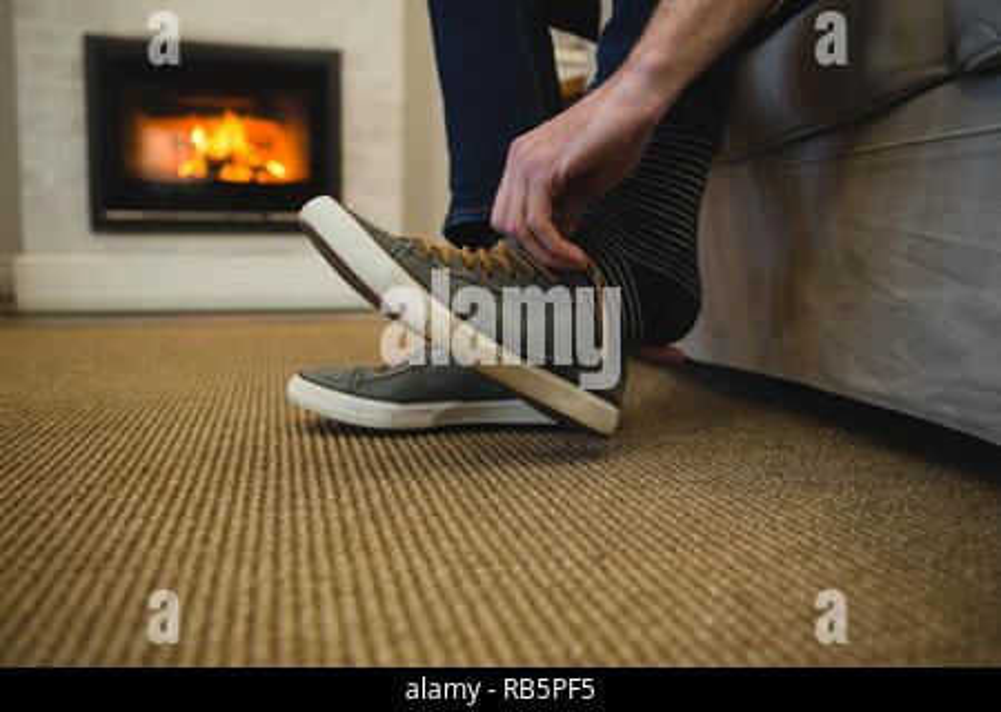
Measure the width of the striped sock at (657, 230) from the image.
About 9.9 cm, judging by the image.
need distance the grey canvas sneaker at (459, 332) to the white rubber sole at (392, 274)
Around 6.5 cm.
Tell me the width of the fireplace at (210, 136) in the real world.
It's about 63.0 cm across.
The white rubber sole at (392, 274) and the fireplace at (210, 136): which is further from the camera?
The fireplace is the farther one.
